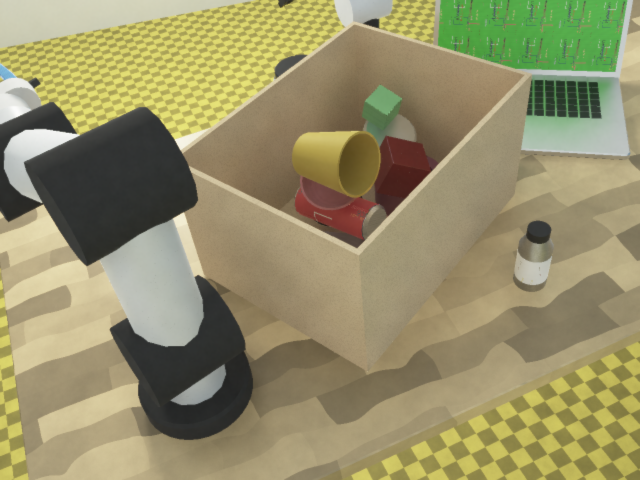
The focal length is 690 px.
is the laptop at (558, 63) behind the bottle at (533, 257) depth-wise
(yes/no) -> yes
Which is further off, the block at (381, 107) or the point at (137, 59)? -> point at (137, 59)
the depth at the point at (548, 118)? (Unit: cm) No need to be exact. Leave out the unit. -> 119
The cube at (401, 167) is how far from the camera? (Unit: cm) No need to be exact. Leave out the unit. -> 97
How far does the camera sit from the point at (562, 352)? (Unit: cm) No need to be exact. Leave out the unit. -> 88
